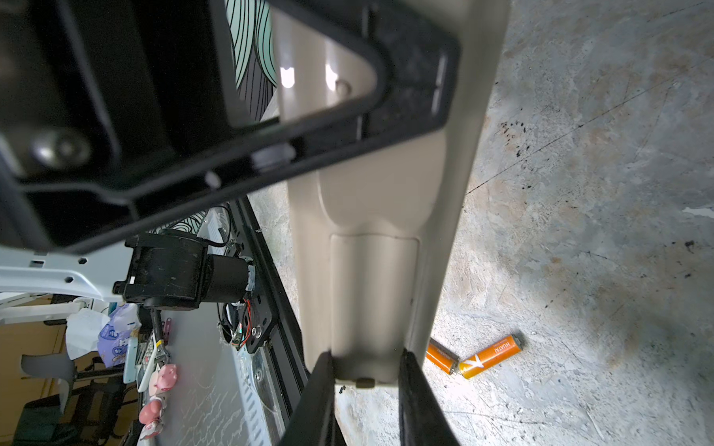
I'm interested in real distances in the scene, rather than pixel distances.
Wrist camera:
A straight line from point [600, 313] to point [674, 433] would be 5 cm long.
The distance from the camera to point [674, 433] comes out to 12 cm.
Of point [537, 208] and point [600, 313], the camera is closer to point [600, 313].
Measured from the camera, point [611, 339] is 14 cm away.
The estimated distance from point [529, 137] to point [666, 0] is 10 cm.
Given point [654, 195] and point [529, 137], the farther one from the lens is point [529, 137].
